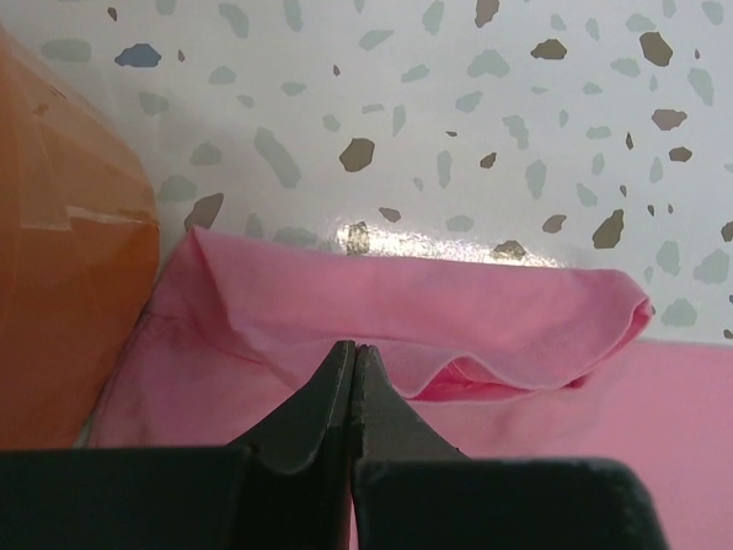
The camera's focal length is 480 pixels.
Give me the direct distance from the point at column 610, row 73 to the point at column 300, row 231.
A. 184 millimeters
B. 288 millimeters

A.

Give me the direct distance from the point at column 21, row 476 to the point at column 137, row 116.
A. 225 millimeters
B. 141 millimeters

A.

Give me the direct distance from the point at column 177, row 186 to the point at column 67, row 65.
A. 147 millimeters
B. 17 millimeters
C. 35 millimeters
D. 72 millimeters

D.

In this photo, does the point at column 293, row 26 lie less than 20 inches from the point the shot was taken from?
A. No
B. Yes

B.

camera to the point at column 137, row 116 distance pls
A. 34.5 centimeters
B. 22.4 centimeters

B.

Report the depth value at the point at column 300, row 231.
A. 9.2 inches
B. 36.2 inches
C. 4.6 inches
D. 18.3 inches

A.

